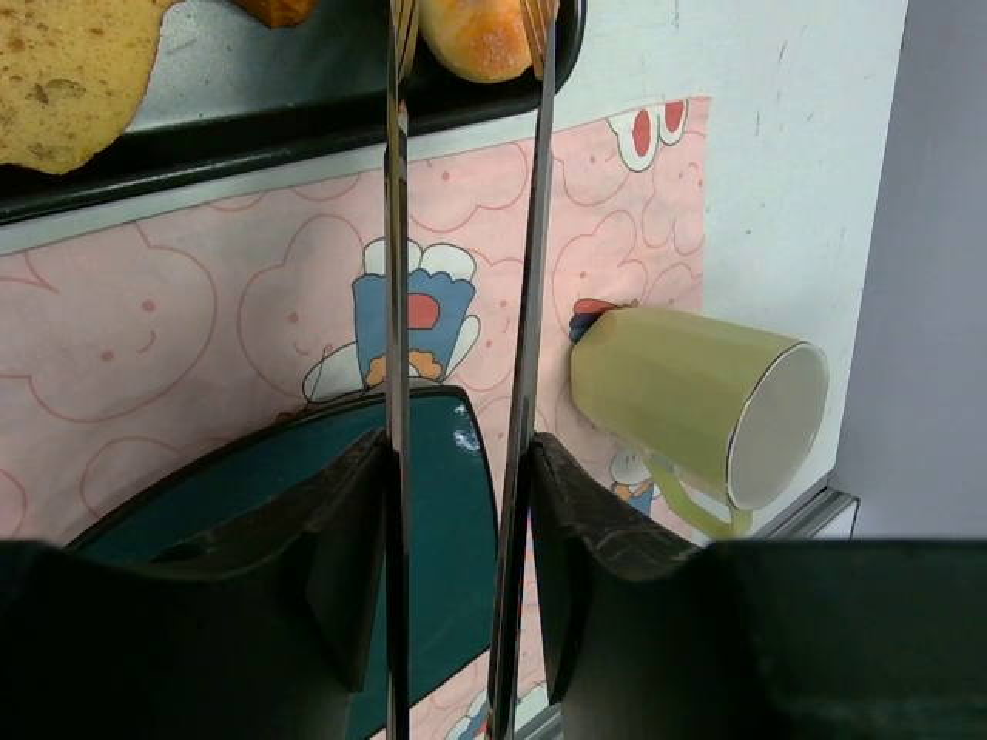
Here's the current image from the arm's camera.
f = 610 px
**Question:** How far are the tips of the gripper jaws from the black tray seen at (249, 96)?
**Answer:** 5.7 in

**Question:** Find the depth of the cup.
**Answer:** 10.2 in

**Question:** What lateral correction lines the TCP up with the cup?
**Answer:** right 4.2 in

